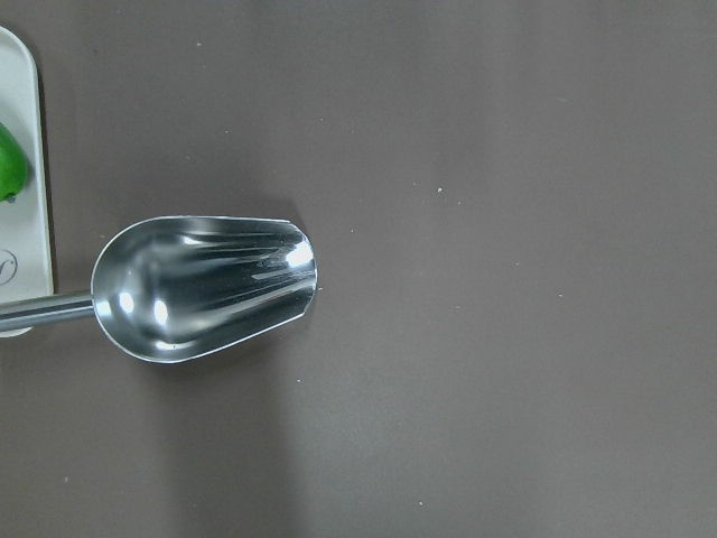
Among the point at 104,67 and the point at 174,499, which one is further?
the point at 174,499

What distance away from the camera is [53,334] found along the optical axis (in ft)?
1.262

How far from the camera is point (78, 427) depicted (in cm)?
39.0

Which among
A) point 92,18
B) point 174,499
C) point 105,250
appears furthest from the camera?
point 174,499

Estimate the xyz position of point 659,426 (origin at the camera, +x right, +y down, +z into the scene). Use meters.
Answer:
(0.227, 0.121, 0.392)

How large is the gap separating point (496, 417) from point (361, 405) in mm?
103

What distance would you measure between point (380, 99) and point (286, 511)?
12.47 inches

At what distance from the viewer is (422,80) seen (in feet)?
1.214

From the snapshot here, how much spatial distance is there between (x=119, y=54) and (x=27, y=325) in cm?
19.7

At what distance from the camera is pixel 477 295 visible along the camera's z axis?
38.3cm

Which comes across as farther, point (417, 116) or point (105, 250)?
point (417, 116)

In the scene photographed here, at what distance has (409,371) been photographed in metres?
0.388

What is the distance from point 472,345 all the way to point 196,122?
25.9cm

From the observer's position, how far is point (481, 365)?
38.8cm

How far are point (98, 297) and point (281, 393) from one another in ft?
0.474

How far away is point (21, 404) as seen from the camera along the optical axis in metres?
0.389

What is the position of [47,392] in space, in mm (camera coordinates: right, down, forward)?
(-234, 94, 388)

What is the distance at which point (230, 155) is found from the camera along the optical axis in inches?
14.73

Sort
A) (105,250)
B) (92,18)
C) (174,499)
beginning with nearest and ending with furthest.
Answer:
1. (105,250)
2. (92,18)
3. (174,499)

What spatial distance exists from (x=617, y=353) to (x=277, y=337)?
255 mm

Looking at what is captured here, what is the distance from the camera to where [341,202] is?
377 mm

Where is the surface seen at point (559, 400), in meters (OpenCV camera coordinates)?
(0.150, 0.100, 0.390)
